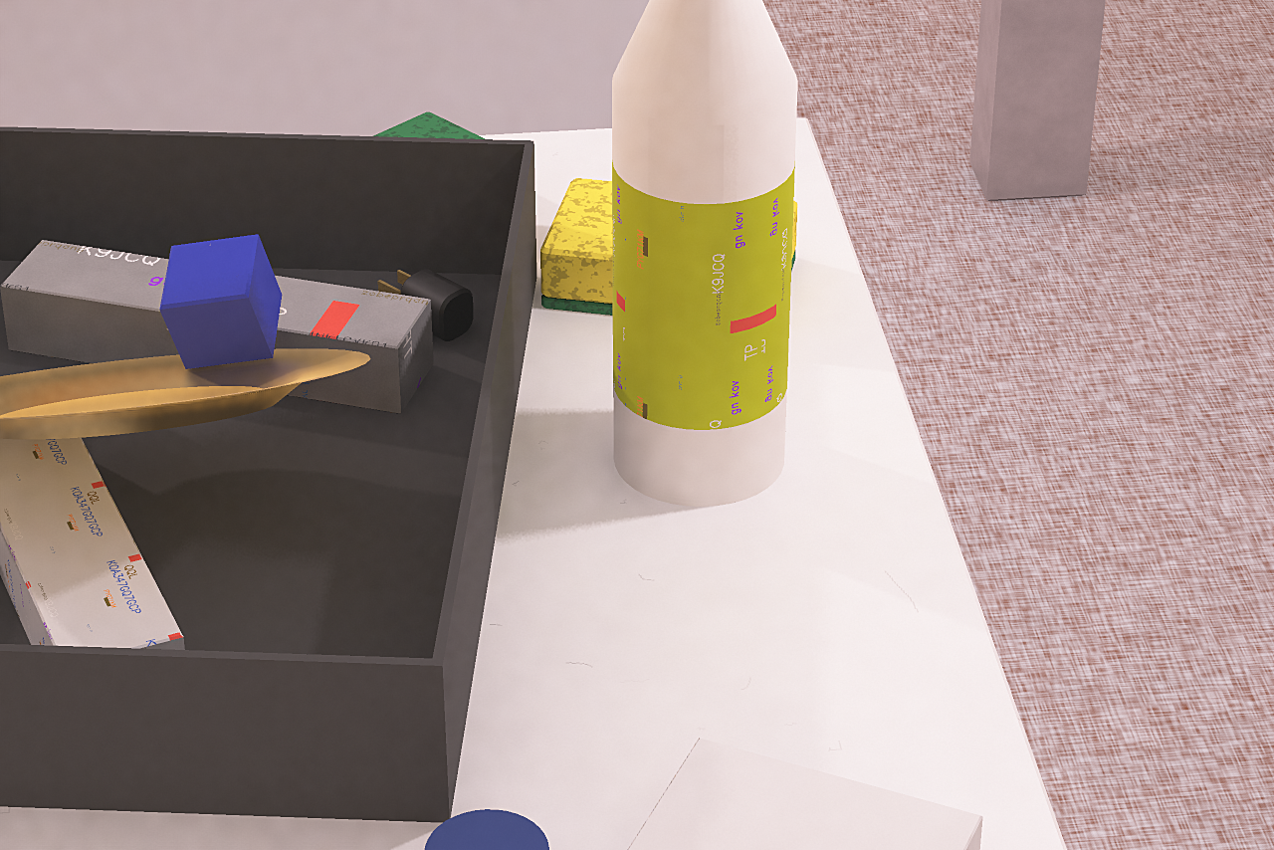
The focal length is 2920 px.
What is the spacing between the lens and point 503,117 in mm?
1826

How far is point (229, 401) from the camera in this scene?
114.7cm

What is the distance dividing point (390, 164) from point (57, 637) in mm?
355

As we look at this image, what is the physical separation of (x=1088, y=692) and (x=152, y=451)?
1151 mm

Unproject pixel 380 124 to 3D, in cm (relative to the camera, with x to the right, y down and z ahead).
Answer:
(-16.0, -18.7, 181.9)

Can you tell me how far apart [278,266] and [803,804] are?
1.580 feet

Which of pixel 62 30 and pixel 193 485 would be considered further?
pixel 62 30

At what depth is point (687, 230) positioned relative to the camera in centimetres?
119.0

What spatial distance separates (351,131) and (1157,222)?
4.184ft

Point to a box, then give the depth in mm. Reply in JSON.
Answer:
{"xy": [128, 323], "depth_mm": 1336}

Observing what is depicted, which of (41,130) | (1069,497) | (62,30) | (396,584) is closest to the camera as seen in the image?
(396,584)

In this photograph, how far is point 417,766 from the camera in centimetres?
108.1

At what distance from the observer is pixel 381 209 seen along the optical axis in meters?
1.406

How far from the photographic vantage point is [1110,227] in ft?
9.455

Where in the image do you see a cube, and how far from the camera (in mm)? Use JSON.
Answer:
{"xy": [221, 302], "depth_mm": 1240}

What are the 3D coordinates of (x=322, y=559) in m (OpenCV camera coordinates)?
(-0.132, 0.057, 1.228)

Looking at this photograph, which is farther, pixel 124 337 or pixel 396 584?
pixel 124 337

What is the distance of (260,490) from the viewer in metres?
1.271

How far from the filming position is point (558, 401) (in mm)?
1335
